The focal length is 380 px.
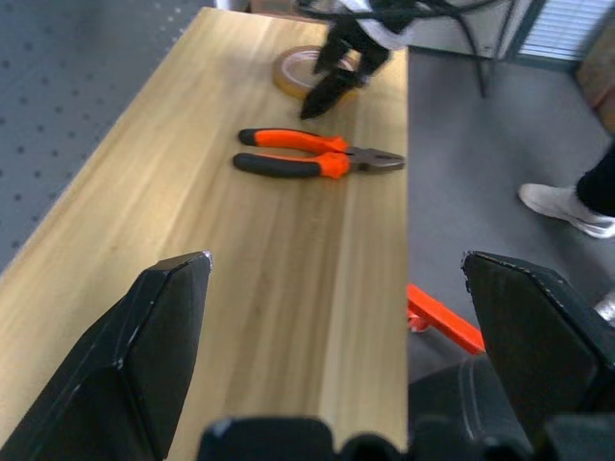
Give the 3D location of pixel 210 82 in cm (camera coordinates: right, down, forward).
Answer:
(-11.6, -18.2, 45.3)

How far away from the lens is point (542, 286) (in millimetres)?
73

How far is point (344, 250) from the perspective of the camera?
1.069 feet

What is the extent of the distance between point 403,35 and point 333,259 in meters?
0.208

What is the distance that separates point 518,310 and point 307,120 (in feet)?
1.210

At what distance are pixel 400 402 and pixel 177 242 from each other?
0.212 meters

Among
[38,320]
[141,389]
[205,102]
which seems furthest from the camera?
[205,102]

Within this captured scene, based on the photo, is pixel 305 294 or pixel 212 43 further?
pixel 212 43

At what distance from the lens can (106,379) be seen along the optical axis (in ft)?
0.192

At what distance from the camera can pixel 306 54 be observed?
1.565ft

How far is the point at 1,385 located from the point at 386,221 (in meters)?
0.309

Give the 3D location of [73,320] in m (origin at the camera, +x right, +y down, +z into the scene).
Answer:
(-0.171, 0.063, 0.273)

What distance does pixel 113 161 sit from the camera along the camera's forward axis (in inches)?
14.36

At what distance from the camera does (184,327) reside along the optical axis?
0.080 meters

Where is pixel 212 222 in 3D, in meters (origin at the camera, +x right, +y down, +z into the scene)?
(-0.083, -0.010, 0.333)

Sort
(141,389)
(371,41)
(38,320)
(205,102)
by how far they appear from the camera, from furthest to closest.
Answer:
(205,102) → (371,41) → (38,320) → (141,389)

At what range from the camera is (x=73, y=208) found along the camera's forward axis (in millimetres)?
330

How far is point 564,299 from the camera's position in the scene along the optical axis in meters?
0.069

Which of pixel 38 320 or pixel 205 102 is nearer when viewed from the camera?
pixel 38 320

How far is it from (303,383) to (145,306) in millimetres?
215

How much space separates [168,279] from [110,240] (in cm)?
27.4

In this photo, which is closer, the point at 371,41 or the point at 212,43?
the point at 371,41

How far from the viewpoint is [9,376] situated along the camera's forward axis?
0.250 metres
